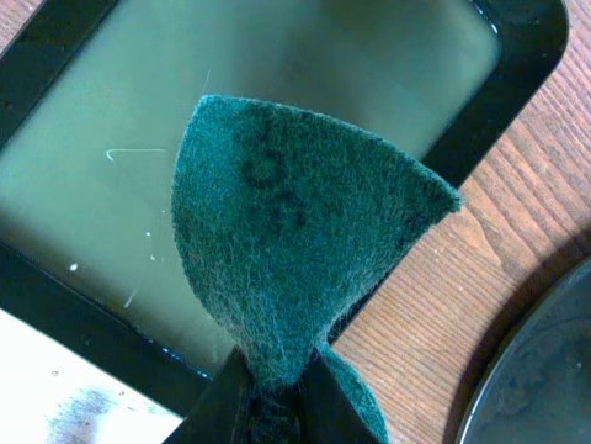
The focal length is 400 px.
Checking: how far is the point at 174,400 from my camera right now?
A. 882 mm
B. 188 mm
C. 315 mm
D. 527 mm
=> B. 188 mm
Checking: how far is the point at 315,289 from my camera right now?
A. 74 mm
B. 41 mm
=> A. 74 mm
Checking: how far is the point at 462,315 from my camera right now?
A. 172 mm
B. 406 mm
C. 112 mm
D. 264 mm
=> D. 264 mm
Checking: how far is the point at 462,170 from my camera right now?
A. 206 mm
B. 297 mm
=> A. 206 mm
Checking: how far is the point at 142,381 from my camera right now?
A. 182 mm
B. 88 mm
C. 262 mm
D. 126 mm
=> A. 182 mm
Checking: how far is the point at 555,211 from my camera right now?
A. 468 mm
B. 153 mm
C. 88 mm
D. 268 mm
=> D. 268 mm
